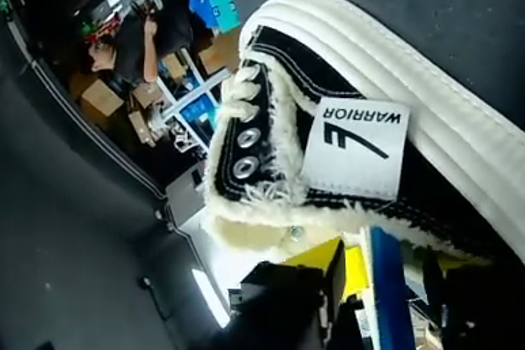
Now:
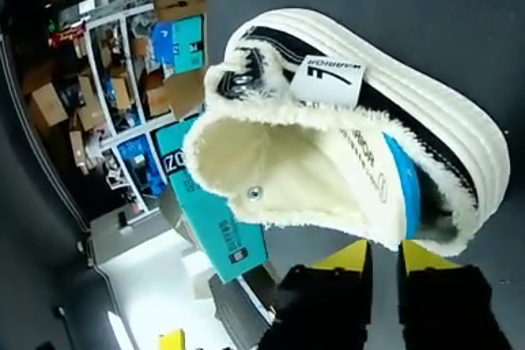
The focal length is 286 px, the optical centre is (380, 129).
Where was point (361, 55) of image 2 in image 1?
[400, 78]
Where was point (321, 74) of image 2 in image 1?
[344, 139]
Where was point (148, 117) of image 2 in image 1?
[206, 76]
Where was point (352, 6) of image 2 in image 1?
out of view
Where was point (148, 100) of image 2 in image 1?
[202, 60]
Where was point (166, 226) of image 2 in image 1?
hidden
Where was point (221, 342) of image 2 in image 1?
hidden
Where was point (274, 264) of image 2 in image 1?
hidden
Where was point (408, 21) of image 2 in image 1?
[464, 25]
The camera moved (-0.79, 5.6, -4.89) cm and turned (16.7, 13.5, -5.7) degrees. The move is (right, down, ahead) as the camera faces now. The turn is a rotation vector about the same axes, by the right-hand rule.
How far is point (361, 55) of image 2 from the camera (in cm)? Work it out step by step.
Same point in image 1: (400, 78)
Lens distortion: small
With the camera's turn undone = (400, 78) rotated by (-16.7, -13.5, 5.7) degrees = (333, 161)
Shift in y = 161 − 55 = 106 px
Pixels from centre = 161 − 129 = 32 px
Depth = (focal length × move down − pixels from centre × move ahead) / shift = (286 × 5.6 − 32 × (-4.89)) / 106 = (1601.6 − (-156.48)) / 106 = 1758.08 / 106 = 16.6 cm
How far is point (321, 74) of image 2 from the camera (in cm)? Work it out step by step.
Same point in image 1: (344, 139)
Lens distortion: small
With the camera's turn undone = (344, 139) rotated by (-16.7, -13.5, 5.7) degrees = (262, 222)
Shift in y = 222 − 74 = 148 px
Pixels from centre = 222 − 129 = 93 px
Depth = (focal length × move down − pixels from centre × move ahead) / shift = (286 × 5.6 − 93 × (-4.89)) / 148 = (1601.6 − (-454.77)) / 148 = 2056.37 / 148 = 13.9 cm
